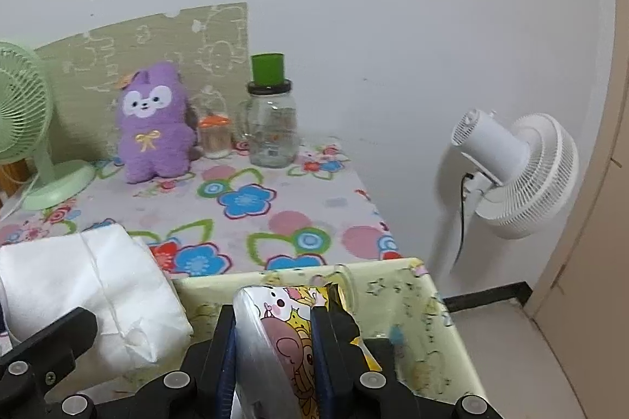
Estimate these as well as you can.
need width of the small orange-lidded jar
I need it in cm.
6.0cm.
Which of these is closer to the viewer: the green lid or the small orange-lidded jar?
The green lid.
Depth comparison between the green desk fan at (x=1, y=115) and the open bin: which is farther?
The green desk fan.
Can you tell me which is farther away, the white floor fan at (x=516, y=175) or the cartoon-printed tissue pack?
The white floor fan.
